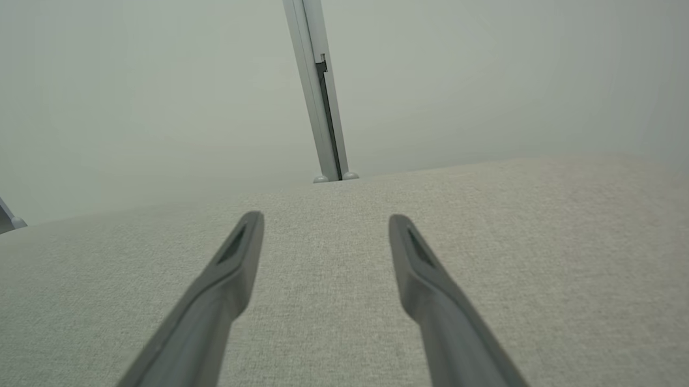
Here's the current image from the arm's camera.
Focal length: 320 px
How far off is the spot at (308, 24) from whoever took this picture?
60.9 cm.
How far off is the spot at (648, 57) from whoever took this picture?
57.1 cm.
How far off is the spot at (195, 62) from whoever took this picture?
64.8 cm.
How far off is the spot at (302, 341) from whoever took this picture?
21.0 cm.
How far off is the spot at (209, 157) from whoever took this picture?
74.6 cm.
How far off is the spot at (656, 252) from whoever took this picture?
23.7 cm.
If you measured straight from the spot at (648, 57) to the spot at (656, 252) with a ruler, what would you get?
53.7 cm.
For the log: distance between the spot at (102, 23) and the spot at (195, 62)?
20.6 cm.
